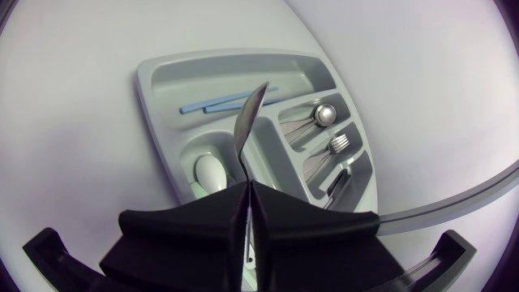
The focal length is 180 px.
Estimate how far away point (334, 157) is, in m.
0.329
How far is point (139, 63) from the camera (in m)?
0.173
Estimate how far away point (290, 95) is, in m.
0.325
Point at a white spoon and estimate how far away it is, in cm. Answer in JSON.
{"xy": [209, 172], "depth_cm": 17.3}
